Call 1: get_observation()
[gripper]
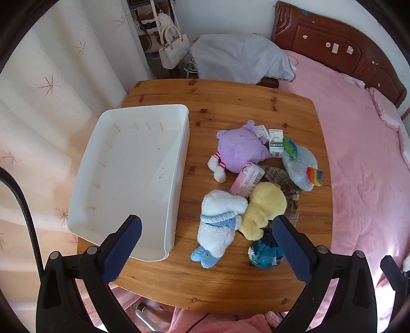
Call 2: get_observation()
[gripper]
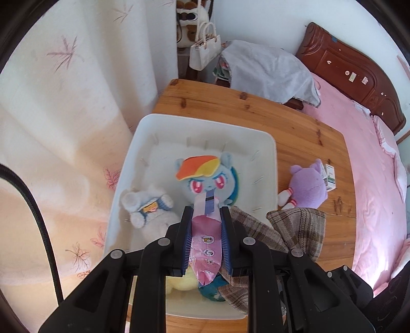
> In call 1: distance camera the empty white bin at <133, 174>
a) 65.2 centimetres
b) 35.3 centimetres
b
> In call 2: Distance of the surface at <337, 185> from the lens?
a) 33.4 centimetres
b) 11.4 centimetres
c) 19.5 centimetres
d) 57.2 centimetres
a
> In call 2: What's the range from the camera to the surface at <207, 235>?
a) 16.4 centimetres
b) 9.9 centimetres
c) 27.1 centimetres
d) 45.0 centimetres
b
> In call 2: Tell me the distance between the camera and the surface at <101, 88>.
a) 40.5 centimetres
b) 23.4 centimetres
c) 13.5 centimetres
b
